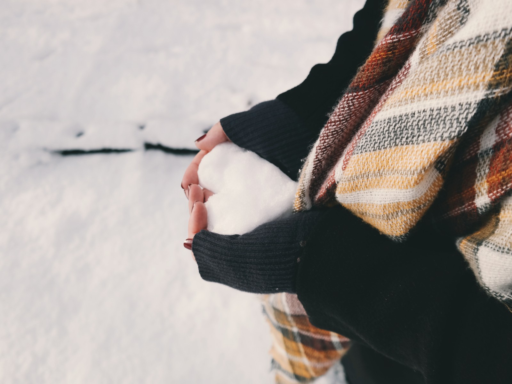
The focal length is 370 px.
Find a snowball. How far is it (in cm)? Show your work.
Position in the image: (244, 190)
Opposite edges: (199, 165), (290, 214)
Span in the image = sqrt((290 - 199)^2 + (214 - 165)^2) = 103 px
Physical span ≈ 9.2 cm
Depth = focal length * physical span / span in the image = 370 * 9.2 / 103 = 33.0 cm
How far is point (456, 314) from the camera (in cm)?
21.4
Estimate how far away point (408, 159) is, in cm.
21.2
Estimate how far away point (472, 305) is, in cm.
21.4
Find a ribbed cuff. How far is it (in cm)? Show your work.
Position in the image: (255, 255)
Opposite edges: (199, 268), (304, 244)
Span in the image = sqrt((304 - 199)^2 + (268 - 244)^2) = 108 px
Physical span ≈ 8.2 cm
Depth = focal length * physical span / span in the image = 370 * 8.2 / 108 = 28.1 cm
